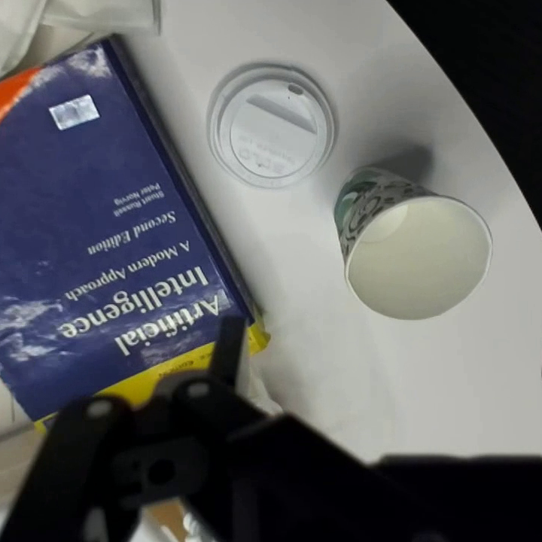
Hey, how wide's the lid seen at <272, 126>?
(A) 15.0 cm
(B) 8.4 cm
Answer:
(B) 8.4 cm
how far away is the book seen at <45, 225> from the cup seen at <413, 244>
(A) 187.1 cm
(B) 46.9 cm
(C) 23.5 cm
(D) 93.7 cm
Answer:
(C) 23.5 cm
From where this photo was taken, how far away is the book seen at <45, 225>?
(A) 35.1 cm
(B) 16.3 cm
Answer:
(A) 35.1 cm
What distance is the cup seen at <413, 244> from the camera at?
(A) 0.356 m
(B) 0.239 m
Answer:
(A) 0.356 m
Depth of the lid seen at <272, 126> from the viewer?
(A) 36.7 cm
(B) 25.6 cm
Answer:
(A) 36.7 cm
